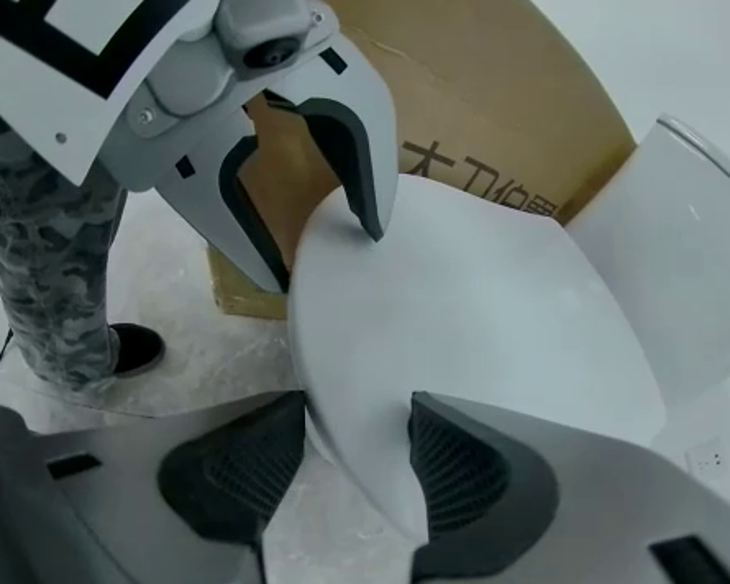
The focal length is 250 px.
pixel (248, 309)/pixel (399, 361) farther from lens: pixel (248, 309)
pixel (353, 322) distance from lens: 0.117 metres
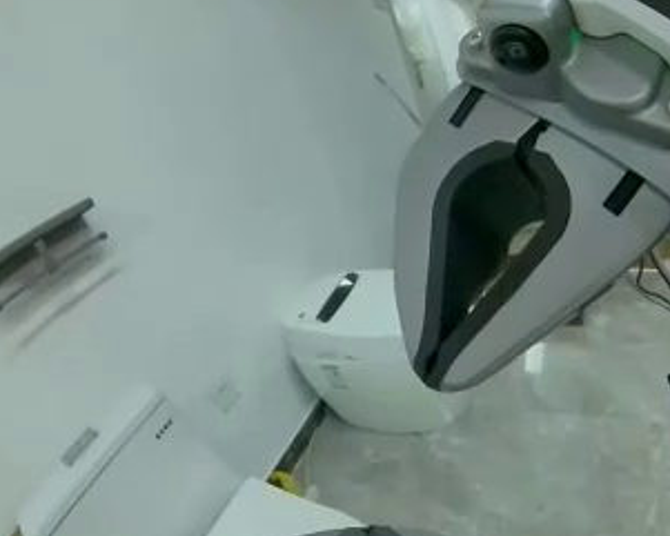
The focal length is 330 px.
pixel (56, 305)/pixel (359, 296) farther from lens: pixel (359, 296)
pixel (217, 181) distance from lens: 1.081 metres
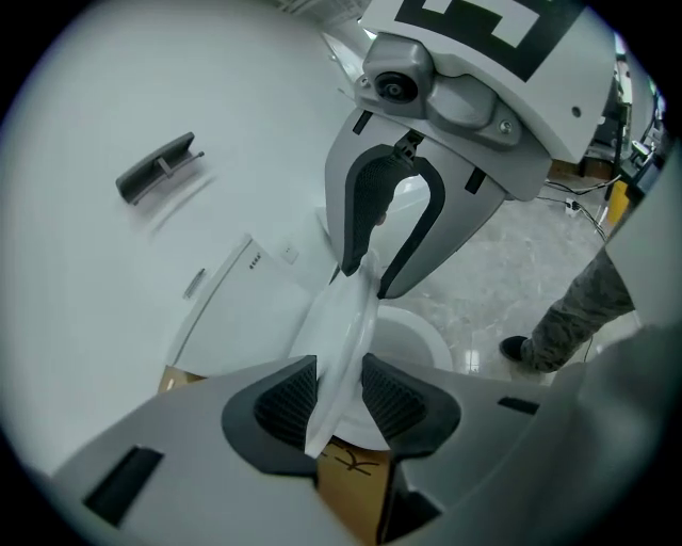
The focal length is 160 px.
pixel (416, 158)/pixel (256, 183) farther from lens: pixel (256, 183)
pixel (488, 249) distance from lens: 0.767 metres
